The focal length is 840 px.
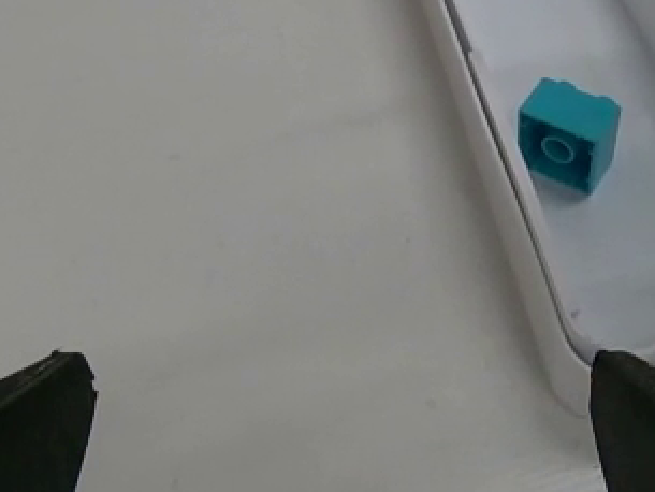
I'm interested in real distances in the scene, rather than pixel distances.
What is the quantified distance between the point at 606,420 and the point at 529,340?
157 millimetres

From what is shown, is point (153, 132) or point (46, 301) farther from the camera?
point (153, 132)

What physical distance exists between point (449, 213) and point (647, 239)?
75mm

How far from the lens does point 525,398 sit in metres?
0.28

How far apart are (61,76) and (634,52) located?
264mm

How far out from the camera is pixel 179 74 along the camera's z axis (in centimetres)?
39.8

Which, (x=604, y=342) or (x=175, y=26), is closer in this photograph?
(x=604, y=342)

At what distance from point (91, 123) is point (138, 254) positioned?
0.08 meters

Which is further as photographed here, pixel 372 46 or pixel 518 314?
pixel 372 46

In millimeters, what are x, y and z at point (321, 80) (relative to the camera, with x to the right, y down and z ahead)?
(-3, -74, 380)

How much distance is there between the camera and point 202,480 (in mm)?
291

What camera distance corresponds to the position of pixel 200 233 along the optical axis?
13.69 inches

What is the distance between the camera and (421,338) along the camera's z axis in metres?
0.30

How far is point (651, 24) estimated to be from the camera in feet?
1.11

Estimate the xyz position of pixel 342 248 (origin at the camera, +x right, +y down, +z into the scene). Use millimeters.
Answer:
(6, 1, 331)

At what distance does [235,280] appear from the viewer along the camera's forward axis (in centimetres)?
33.2

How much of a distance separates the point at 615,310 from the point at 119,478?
0.18m

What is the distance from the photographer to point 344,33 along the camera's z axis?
39.2 cm

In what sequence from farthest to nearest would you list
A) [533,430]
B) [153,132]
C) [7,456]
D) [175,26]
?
1. [175,26]
2. [153,132]
3. [533,430]
4. [7,456]

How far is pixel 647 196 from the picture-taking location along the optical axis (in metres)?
0.31

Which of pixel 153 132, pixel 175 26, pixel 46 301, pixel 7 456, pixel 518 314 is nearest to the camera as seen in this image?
pixel 7 456

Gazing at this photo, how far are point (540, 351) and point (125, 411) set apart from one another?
15.2cm

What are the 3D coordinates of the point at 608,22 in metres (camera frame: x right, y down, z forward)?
(0.121, -0.096, 0.359)
